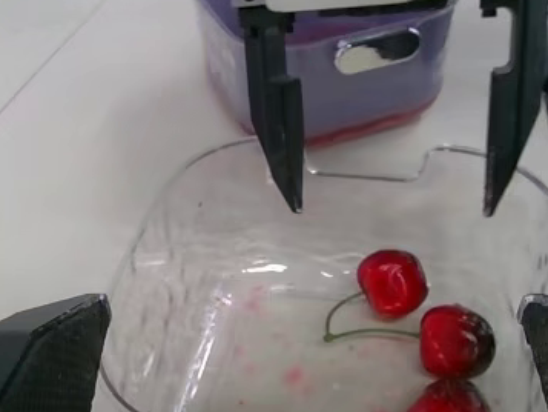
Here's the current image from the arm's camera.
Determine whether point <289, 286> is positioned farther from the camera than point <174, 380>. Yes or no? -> Yes
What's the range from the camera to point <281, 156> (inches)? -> ~9.7 inches
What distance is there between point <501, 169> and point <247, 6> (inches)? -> ~4.2 inches
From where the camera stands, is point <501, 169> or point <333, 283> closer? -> Point <501, 169>
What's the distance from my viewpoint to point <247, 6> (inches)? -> ~8.3 inches
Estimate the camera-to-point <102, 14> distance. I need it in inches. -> ~23.0 inches
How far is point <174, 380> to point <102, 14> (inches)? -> ~16.9 inches
